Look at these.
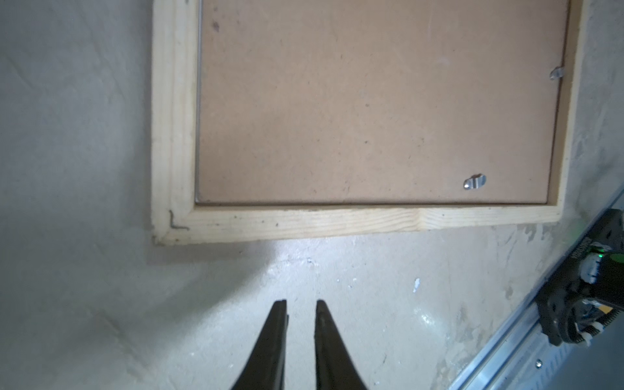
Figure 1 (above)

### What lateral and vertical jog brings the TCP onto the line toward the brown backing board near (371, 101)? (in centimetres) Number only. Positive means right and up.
(4.5, 7.3)

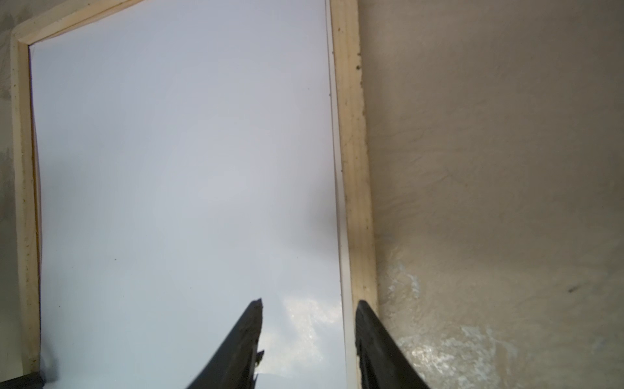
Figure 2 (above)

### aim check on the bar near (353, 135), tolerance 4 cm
No

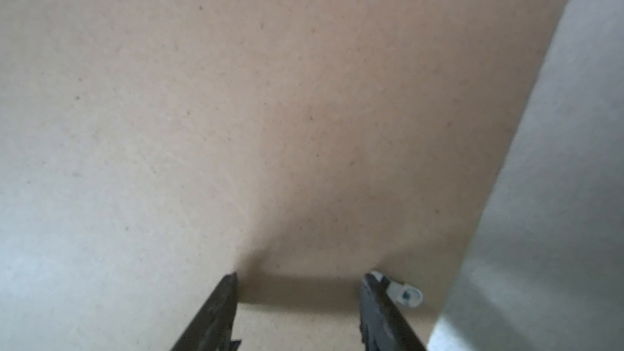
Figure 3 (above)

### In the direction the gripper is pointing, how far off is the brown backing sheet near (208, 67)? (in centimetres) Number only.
2.5

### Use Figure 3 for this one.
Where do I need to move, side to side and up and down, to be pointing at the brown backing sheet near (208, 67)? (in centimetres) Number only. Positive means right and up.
(-2.7, 6.8)

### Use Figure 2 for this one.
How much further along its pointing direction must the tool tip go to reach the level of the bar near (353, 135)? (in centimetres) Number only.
6.3

